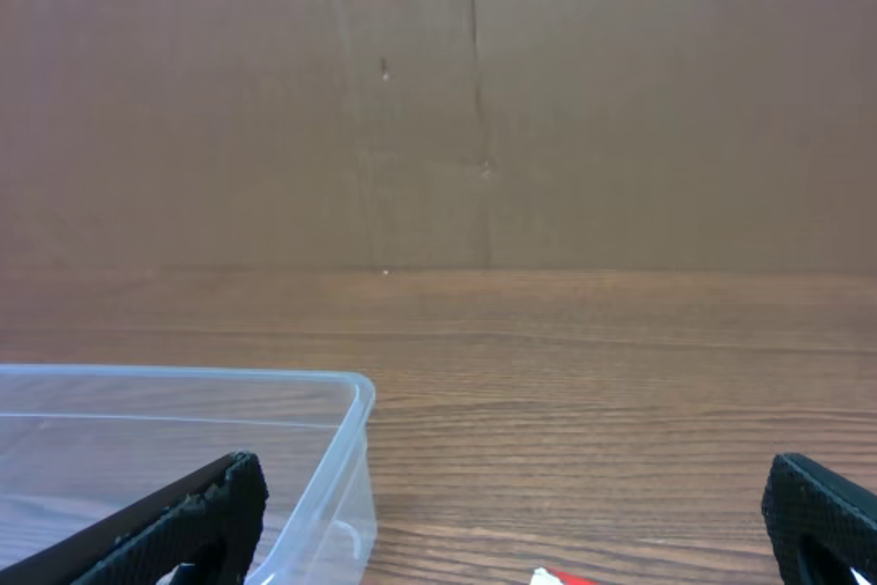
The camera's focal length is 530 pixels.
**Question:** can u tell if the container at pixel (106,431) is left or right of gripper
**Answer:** Left

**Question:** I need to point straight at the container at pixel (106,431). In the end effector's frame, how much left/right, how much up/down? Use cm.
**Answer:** Left: 24.4 centimetres, down: 13.8 centimetres

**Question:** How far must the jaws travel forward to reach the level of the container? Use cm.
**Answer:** 17.9 centimetres

